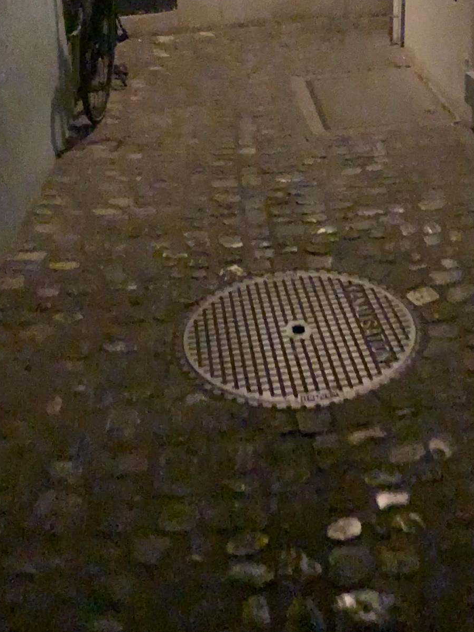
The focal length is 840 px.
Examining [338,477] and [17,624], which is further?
[338,477]

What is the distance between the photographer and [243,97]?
442 centimetres

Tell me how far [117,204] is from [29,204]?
322 millimetres

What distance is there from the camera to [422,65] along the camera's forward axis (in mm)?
4533

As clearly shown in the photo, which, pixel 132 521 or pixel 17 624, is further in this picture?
pixel 132 521

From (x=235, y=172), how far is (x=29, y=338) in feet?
4.54

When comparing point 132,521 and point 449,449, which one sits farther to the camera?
point 449,449

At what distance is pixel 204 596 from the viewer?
164cm

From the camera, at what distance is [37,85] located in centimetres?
335

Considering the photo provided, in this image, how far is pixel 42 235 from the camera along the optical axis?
3.00 meters

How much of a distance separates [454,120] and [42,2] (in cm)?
192

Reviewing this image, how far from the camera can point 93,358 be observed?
7.79 ft

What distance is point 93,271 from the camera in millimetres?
2786

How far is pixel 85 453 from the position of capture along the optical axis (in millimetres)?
2027

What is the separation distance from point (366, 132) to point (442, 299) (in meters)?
1.51

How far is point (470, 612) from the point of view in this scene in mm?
1553

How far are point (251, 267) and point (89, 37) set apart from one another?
2.03 meters

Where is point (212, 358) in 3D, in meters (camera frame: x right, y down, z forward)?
(-0.07, 0.12, 2.36)

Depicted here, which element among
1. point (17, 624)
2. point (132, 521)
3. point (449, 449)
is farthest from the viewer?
point (449, 449)

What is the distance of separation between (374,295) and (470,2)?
73.9 inches

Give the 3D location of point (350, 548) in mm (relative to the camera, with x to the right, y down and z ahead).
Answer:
(230, 467, 1714)

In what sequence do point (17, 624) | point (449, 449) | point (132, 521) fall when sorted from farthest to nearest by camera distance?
point (449, 449) > point (132, 521) > point (17, 624)

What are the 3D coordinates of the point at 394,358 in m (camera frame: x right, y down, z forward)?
(0.43, 0.12, 2.29)
